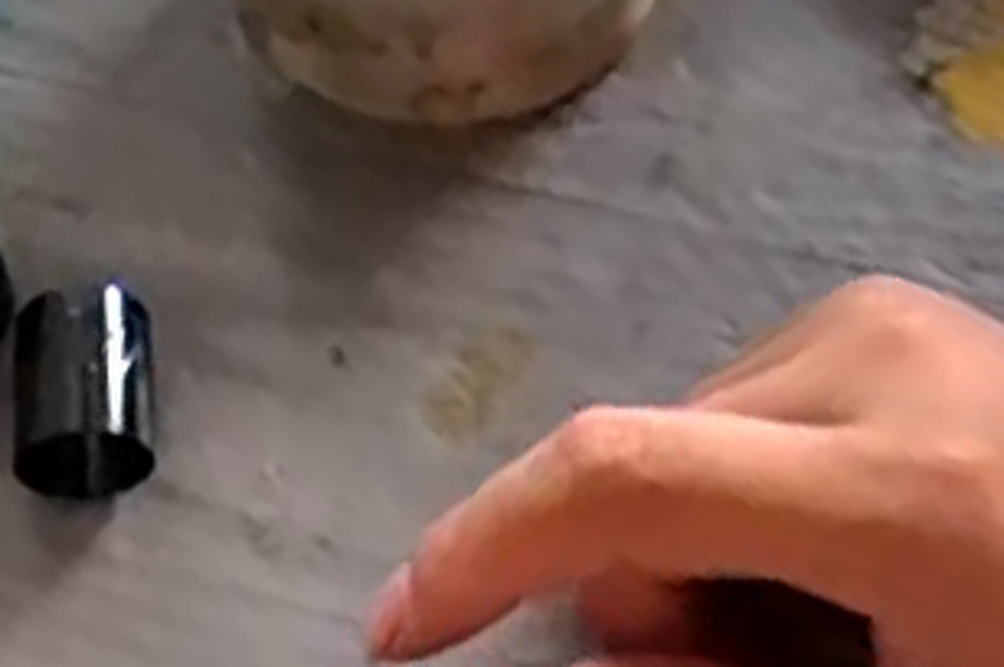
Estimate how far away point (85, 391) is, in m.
0.312
